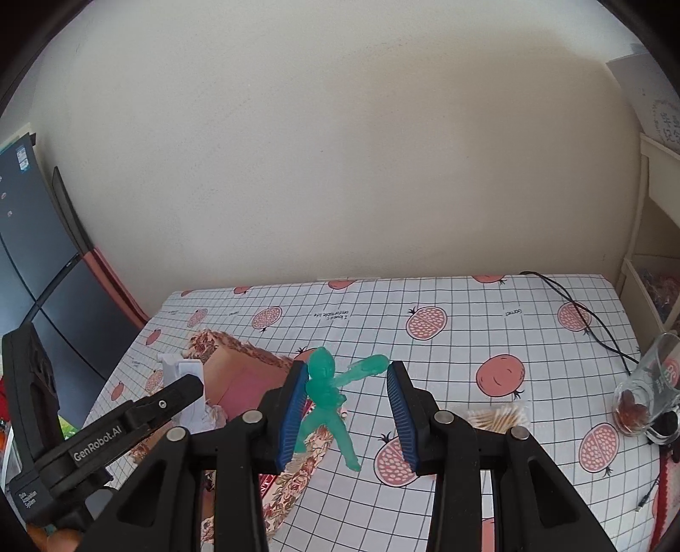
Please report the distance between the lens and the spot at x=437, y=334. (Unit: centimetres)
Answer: 37.5 cm
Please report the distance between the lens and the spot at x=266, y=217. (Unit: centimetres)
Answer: 55.9 cm
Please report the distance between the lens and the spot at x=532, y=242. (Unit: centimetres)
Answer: 40.5 cm
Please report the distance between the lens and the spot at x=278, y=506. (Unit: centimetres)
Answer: 21.4 cm
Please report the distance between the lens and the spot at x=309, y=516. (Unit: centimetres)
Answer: 22.4 cm
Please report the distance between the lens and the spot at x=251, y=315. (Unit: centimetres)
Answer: 55.4 cm
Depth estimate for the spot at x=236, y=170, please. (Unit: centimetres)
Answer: 49.2 cm
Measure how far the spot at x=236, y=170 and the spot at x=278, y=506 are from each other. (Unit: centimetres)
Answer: 61.1 cm
